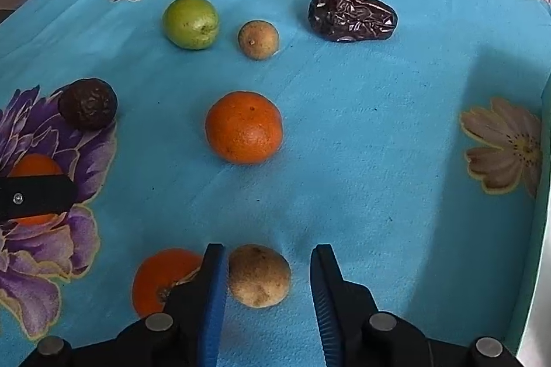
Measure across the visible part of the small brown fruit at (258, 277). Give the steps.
True size ≈ 2.4 cm
Opposite edges: (258, 308), (260, 245)
Size in pixels = √((260 − 258)² + (308 − 245)²) = 63 px
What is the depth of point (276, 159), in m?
0.171
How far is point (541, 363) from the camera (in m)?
0.093
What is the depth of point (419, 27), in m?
0.218
